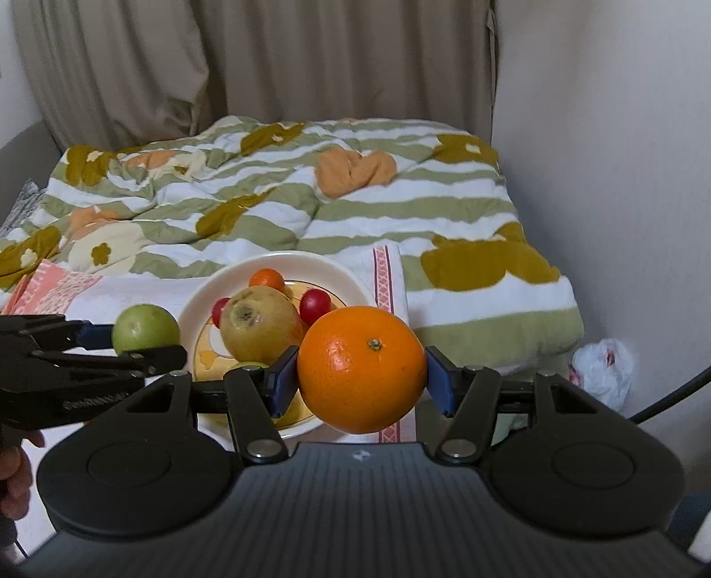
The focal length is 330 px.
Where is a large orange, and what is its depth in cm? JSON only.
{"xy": [361, 364], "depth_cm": 11.3}
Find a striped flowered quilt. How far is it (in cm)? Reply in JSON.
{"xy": [186, 207], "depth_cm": 79.0}
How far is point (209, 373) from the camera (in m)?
0.28
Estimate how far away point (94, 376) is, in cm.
11.4
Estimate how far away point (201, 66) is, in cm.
97.0
